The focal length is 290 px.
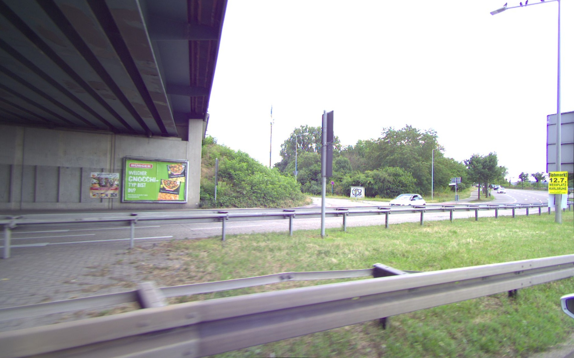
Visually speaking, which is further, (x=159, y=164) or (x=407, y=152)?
(x=407, y=152)

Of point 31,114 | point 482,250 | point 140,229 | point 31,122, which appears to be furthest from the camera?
point 31,122

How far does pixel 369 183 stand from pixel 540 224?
42.4 meters

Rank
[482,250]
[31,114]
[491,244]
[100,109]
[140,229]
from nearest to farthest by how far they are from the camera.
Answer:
[482,250] < [491,244] < [140,229] < [100,109] < [31,114]

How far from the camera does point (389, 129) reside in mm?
66302

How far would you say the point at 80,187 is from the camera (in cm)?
1746

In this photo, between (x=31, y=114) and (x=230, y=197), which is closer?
(x=31, y=114)

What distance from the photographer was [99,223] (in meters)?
6.37

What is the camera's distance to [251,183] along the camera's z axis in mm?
24306

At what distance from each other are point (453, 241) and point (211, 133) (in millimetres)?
29416

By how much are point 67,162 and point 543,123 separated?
2673cm

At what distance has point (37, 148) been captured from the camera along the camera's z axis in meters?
16.6

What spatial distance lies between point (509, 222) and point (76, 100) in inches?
809

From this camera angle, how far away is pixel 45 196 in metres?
16.7

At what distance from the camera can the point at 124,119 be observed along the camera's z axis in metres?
16.4

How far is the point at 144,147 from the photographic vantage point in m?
19.0

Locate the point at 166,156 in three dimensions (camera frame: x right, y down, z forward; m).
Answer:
(-8.13, -1.57, 19.56)

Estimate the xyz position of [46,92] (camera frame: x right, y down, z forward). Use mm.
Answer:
(-9875, -3462, 11984)

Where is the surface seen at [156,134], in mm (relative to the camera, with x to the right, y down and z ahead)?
(-8988, -3065, 19996)

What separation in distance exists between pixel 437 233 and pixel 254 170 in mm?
19283

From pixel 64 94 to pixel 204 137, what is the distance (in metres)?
18.0

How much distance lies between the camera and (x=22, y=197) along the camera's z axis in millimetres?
16281

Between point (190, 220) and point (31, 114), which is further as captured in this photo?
point (31, 114)
